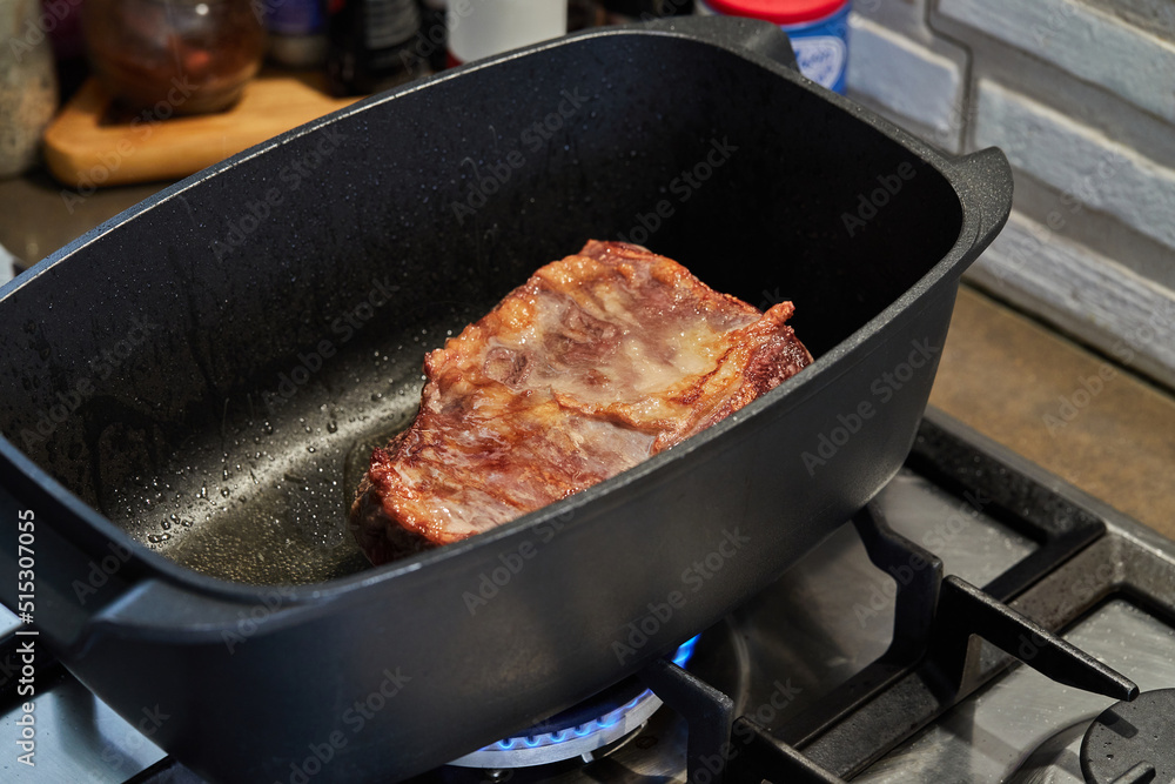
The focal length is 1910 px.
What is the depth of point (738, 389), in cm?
79.9
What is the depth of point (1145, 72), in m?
1.003
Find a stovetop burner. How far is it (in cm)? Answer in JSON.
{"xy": [578, 726], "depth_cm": 77.3}
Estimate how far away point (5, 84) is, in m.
1.088
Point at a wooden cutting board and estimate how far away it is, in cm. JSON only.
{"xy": [174, 138], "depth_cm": 110.8}
